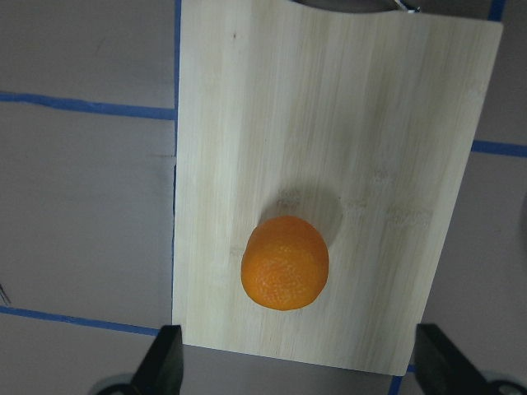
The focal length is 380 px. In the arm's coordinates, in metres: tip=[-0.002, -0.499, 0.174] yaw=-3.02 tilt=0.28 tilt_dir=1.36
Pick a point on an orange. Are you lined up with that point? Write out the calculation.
Orange: at (285, 261)
Where the gripper would land: (299, 197)
Error right in the image: about -0.009 m
Error up in the image: about -0.023 m
Image right, in the arm's axes = (cos(yaw), sin(yaw)) = (cos(-3.02), sin(-3.02)) = (-0.993, -0.121)
Image up, in the arm's axes = (-sin(yaw), cos(yaw)) = (0.121, -0.993)
Move = error right * image right + error up * image up = -0.009 * (-0.993, -0.121) + (-0.023) * (0.121, -0.993) = (0.006, 0.024) m
Target = tip + move = (-0.002, -0.499) + (0.006, 0.024) = (0.004, -0.475) m
Distance to move = sqrt(0.006^2 + 0.024^2) = 0.025 m
Lined up (within 0.02 m)? 0.025 >= 0.02, so no
